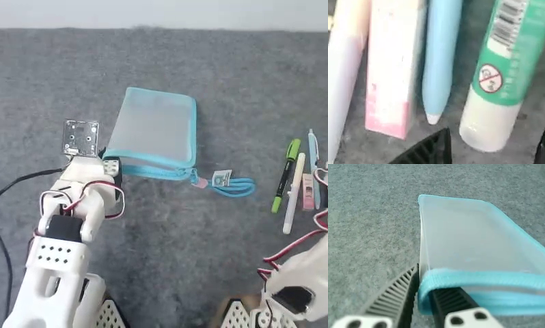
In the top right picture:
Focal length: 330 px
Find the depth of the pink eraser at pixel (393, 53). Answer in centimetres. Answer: From where the picture was taken, the pink eraser at pixel (393, 53) is about 11.6 cm away.
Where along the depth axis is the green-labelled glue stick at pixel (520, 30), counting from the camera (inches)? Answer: The camera sees the green-labelled glue stick at pixel (520, 30) at a depth of 3.9 in.
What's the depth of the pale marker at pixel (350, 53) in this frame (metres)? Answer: The range from the camera to the pale marker at pixel (350, 53) is 0.125 m.
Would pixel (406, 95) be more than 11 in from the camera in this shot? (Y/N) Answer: N
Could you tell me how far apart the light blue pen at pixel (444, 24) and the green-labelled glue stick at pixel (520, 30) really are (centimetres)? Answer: The straight-line distance between the light blue pen at pixel (444, 24) and the green-labelled glue stick at pixel (520, 30) is 2.7 cm.
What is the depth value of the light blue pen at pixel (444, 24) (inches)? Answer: The light blue pen at pixel (444, 24) lies at roughly 4.4 in from the camera.
